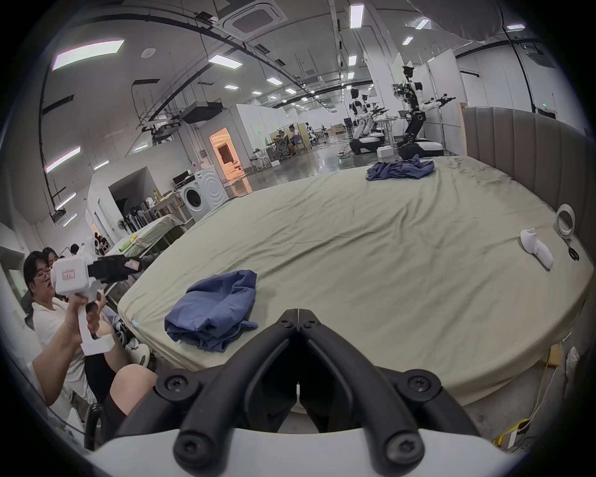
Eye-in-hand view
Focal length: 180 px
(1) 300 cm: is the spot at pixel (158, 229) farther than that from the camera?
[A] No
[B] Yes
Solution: A
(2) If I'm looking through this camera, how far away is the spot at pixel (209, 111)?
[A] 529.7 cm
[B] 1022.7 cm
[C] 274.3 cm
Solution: A
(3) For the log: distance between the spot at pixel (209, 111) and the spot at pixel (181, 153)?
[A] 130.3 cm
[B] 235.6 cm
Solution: B
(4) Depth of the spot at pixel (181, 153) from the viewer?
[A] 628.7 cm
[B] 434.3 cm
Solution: A
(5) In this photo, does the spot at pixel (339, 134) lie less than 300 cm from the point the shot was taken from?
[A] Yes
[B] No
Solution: B
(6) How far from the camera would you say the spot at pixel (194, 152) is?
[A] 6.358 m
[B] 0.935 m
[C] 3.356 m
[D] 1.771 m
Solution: A
